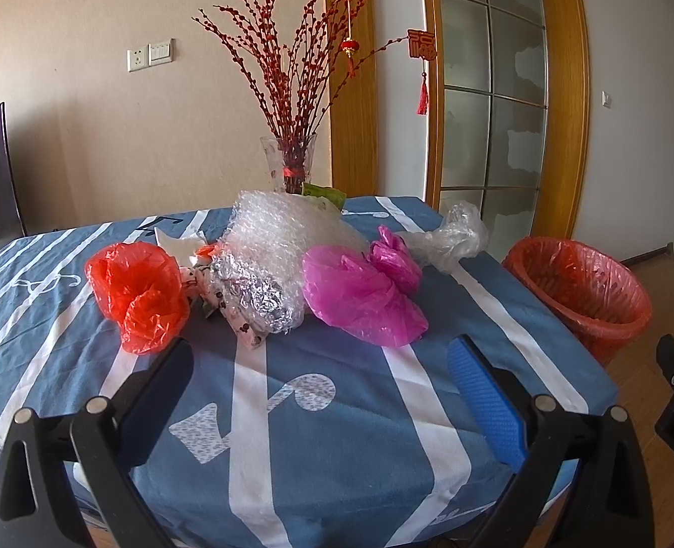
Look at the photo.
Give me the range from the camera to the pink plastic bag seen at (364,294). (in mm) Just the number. 271
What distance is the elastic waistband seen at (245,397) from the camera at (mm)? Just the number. not found
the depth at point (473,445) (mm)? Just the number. 183
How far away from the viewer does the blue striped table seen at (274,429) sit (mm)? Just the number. 201
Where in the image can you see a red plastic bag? (138,294)
